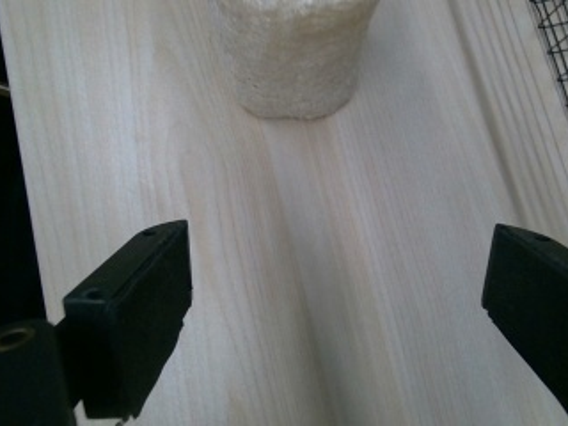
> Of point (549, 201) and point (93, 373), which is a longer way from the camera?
point (549, 201)
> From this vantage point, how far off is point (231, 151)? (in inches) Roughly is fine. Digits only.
7
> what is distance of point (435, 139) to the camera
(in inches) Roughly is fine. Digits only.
7
